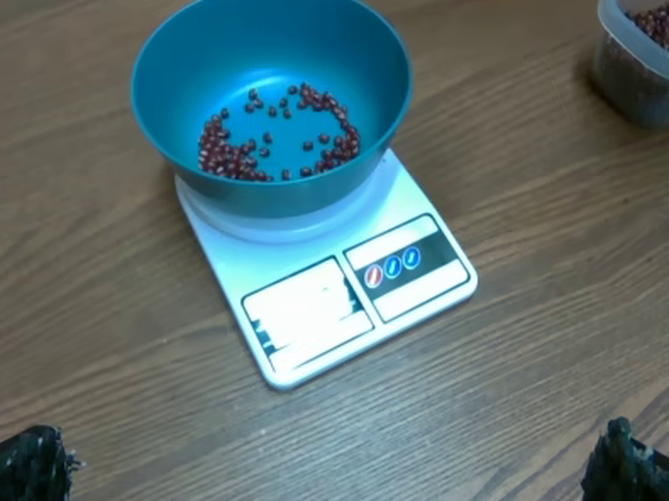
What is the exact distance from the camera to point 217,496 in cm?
30.8

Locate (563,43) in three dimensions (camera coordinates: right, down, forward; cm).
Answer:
(20.7, -18.8, 49.9)

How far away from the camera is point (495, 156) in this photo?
43.2 centimetres

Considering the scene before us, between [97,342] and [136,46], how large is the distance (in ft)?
0.93

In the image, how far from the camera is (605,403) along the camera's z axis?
1.097 ft

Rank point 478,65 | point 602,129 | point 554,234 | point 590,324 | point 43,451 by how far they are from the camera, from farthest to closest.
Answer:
point 478,65 → point 602,129 → point 554,234 → point 590,324 → point 43,451

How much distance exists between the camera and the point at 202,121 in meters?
0.39

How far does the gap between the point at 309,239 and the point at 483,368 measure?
13.9 cm

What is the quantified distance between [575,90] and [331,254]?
0.27 metres

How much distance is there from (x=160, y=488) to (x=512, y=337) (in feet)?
0.77

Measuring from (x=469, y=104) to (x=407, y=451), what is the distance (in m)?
0.29

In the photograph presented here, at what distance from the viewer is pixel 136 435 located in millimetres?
325

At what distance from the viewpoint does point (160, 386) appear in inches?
13.39

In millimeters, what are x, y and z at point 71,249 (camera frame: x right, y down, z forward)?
(-186, -1, 390)

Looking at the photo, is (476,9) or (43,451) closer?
(43,451)

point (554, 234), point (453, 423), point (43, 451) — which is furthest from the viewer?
point (554, 234)

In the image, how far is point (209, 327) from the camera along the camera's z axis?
360 millimetres

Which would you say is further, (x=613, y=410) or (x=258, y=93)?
(x=258, y=93)

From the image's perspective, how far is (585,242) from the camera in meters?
0.39

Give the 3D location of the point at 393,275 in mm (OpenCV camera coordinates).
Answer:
(39, 16, 358)

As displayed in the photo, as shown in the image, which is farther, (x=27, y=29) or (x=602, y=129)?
(x=27, y=29)

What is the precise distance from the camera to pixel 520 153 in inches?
17.07

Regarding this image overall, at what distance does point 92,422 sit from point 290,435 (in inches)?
4.74
